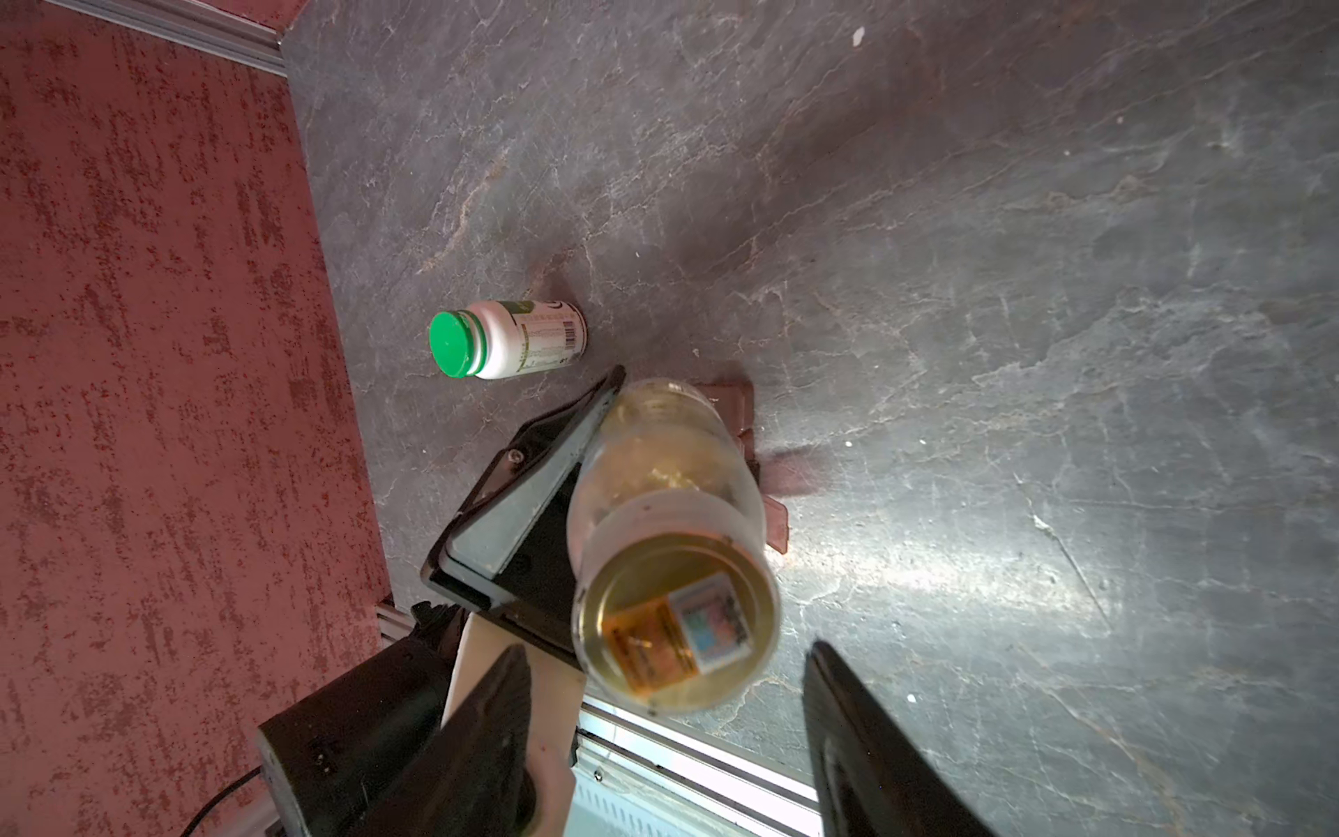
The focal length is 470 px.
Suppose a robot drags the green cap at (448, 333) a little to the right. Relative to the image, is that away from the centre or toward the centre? toward the centre
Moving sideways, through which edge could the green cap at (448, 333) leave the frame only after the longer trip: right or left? right
